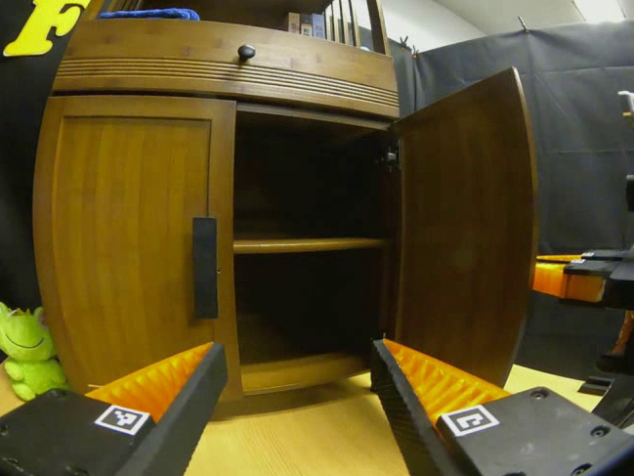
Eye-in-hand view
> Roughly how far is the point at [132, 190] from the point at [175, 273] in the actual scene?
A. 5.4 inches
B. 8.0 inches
A
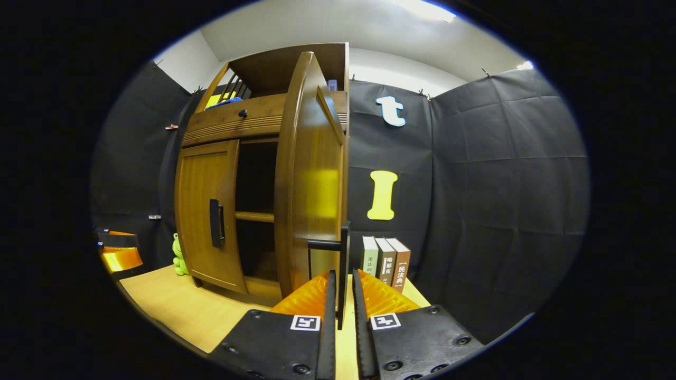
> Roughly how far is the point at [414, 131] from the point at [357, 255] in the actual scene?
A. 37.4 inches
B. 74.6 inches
A
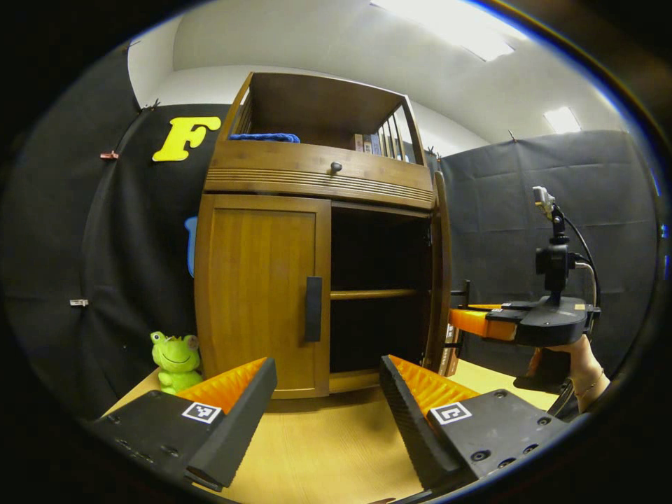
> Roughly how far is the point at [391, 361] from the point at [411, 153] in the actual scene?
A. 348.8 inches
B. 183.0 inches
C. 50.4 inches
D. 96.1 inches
C
